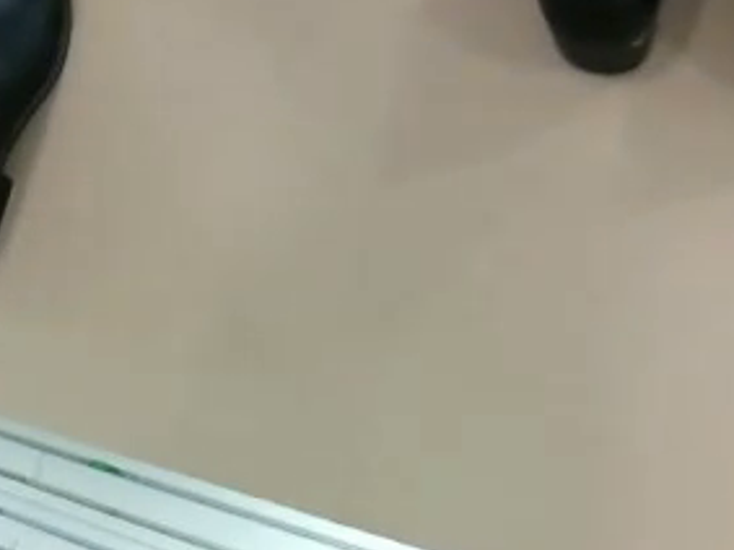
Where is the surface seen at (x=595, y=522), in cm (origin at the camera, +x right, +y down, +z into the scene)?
(11.8, 12.1, 45.8)

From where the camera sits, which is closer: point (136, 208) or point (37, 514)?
point (136, 208)

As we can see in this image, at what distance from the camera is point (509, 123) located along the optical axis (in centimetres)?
53.0

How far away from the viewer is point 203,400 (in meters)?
0.53

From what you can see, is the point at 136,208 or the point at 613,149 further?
the point at 136,208

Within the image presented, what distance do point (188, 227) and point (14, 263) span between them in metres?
0.13

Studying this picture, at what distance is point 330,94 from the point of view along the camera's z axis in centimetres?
56.5

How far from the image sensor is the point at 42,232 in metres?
0.59

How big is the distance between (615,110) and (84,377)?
35.1 centimetres

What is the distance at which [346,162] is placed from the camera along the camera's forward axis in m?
0.55

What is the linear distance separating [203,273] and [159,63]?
15.4 cm

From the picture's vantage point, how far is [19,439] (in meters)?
0.71

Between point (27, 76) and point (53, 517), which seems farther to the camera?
point (53, 517)

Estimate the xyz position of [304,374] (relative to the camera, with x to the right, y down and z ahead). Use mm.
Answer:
(-34, 55, 519)

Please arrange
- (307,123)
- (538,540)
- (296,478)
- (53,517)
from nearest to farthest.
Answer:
(538,540) < (296,478) < (307,123) < (53,517)

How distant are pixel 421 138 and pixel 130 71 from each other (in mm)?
206

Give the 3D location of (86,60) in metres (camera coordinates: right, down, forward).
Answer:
(-0.187, -0.152, 0.623)

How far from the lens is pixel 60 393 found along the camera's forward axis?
556 millimetres

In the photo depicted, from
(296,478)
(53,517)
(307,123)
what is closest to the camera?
(296,478)

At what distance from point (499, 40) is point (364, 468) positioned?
10.22 inches

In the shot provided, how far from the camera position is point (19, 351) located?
572 millimetres

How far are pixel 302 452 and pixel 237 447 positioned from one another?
0.126 feet

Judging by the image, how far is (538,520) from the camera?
465mm
